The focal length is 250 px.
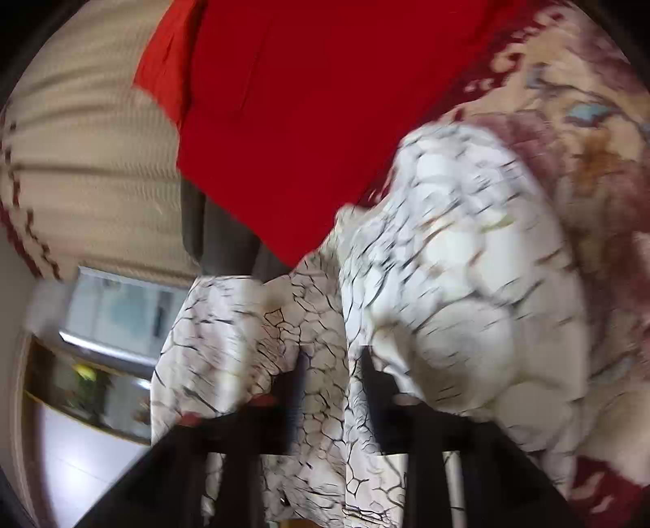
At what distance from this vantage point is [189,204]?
0.67m

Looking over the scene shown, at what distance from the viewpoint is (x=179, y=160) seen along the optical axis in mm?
531

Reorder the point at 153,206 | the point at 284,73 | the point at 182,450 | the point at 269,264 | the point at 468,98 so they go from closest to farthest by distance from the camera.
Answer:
the point at 182,450, the point at 468,98, the point at 284,73, the point at 269,264, the point at 153,206

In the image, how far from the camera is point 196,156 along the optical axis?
49.8 cm

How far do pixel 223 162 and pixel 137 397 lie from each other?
1.55 metres

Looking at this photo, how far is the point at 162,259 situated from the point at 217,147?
2.914ft

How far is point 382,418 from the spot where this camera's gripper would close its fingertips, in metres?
0.06

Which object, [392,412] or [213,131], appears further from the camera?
[213,131]

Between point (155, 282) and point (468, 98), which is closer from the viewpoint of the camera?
point (468, 98)

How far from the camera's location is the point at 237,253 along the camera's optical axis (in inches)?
28.72

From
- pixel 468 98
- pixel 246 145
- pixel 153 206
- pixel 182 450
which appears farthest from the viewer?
pixel 153 206

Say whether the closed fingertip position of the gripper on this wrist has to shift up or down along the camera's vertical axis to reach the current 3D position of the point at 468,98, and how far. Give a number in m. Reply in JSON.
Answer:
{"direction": "up", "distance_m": 0.238}

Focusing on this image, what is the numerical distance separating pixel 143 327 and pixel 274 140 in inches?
47.43

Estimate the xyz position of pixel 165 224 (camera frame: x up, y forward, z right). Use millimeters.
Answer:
(266, 908, -721)

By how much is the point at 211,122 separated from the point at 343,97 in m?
0.32

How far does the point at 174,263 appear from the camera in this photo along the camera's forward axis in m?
1.12

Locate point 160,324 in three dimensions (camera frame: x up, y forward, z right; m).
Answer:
(-0.207, 1.099, -0.901)

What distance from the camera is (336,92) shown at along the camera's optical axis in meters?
0.29

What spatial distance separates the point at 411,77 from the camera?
230 millimetres

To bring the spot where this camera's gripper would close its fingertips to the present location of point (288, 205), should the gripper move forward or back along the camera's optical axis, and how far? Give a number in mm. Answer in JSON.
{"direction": "forward", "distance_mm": 342}

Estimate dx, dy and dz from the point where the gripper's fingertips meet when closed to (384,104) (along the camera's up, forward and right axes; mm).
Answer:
(289, 147, 75)

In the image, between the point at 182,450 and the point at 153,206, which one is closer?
the point at 182,450

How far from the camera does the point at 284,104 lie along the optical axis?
1.115 ft

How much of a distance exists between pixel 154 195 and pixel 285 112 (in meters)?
0.76

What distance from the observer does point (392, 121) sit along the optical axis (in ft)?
0.95

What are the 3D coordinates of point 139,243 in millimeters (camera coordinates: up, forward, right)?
(206, 955, -937)

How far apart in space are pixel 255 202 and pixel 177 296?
100.1cm
